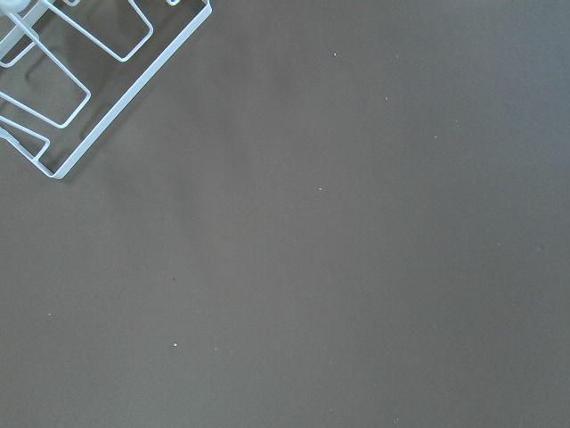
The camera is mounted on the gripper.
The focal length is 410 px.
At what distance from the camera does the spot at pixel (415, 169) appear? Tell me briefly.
I'd say 39.5 cm.

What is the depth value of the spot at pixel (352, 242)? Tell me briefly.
That's 39.2 cm.

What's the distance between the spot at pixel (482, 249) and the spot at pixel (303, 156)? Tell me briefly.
That's roughly 19.0 cm.

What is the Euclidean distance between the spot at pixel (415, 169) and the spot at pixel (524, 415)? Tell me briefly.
My estimate is 24.9 cm.

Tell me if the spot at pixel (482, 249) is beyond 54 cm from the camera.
nope

